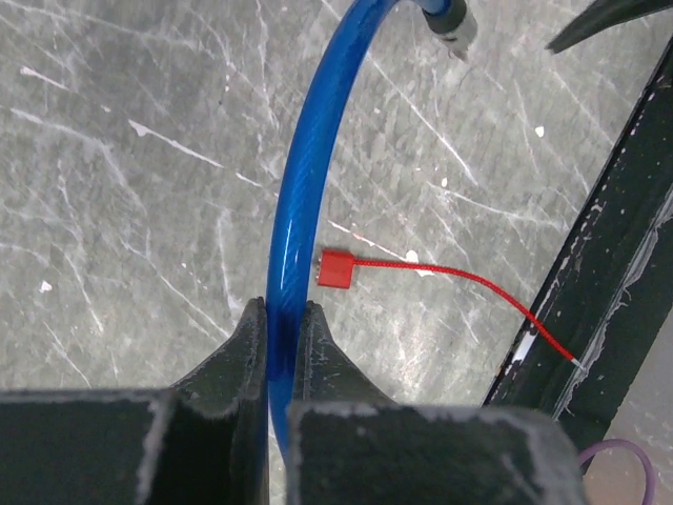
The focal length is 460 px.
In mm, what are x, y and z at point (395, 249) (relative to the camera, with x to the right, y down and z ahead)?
(57, -3, 446)

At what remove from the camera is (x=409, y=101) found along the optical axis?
443 millimetres

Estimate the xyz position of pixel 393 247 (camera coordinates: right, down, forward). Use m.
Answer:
(0.055, -0.005, 0.446)

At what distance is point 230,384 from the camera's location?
0.260 feet

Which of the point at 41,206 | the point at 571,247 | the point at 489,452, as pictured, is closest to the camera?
the point at 489,452

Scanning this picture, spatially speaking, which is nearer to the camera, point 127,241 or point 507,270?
point 127,241

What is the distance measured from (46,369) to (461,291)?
41.2 centimetres

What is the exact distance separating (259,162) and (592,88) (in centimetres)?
33.4

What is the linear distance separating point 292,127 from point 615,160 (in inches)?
12.64

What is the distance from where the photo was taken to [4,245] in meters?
0.417

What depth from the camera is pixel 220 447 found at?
0.046m

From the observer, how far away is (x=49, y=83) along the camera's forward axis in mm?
416

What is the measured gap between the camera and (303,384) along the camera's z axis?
8.2cm

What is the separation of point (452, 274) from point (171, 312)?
276mm

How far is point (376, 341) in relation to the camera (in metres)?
0.448

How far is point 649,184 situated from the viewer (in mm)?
463

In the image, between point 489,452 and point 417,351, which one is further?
point 417,351
